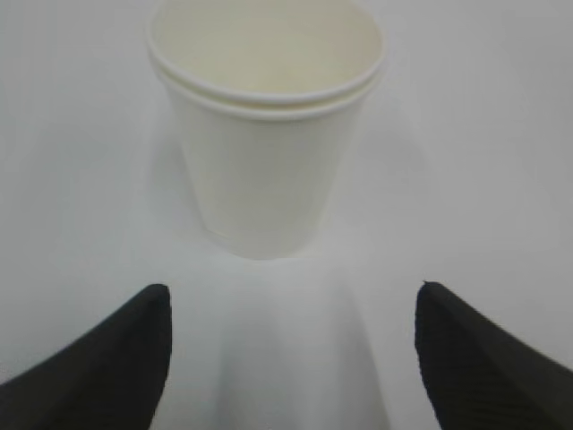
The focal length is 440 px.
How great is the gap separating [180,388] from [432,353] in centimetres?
8.9

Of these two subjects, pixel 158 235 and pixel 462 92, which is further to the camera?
pixel 462 92

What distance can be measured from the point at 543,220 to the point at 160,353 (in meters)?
0.188

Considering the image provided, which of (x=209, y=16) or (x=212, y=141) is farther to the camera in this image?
(x=209, y=16)

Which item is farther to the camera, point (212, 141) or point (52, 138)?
point (52, 138)

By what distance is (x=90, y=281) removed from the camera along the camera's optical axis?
17.4cm

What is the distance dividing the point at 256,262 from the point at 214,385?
52mm

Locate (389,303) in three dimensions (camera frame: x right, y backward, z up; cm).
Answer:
(4.1, -17.6, -4.1)

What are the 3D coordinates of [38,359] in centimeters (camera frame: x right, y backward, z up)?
(-8.5, -15.3, -5.5)

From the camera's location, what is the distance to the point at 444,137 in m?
0.249

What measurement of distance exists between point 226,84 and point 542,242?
15.7 centimetres

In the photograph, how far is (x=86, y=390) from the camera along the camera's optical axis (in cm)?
7.3

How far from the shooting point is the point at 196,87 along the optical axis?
0.119 metres

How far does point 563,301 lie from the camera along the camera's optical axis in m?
0.182

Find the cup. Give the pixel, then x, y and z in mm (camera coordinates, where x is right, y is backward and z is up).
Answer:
(265, 126), at (-6, -123, 21)

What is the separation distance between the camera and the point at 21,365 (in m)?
0.151

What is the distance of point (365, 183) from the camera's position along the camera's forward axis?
221 mm

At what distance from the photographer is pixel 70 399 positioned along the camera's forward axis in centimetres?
6.9
